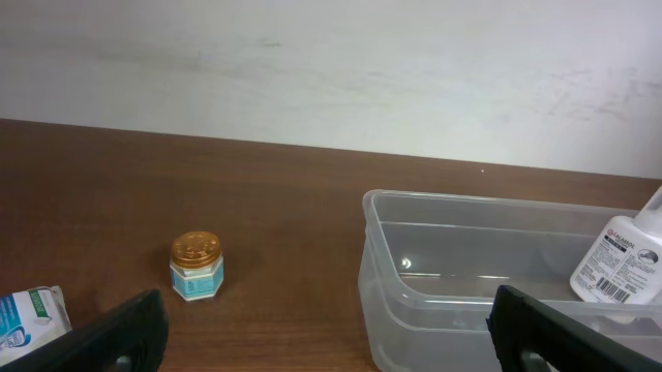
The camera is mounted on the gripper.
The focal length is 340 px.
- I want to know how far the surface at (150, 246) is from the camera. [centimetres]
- ~34.8cm
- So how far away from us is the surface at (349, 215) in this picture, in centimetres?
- ~45.1cm
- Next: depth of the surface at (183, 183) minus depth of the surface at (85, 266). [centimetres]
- ~14.8cm
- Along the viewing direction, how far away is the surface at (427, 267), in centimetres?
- ~36.2cm
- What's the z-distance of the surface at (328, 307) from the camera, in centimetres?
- ~31.1cm
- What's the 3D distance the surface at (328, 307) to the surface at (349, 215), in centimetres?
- ~16.0cm
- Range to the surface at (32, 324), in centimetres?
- ~22.0cm
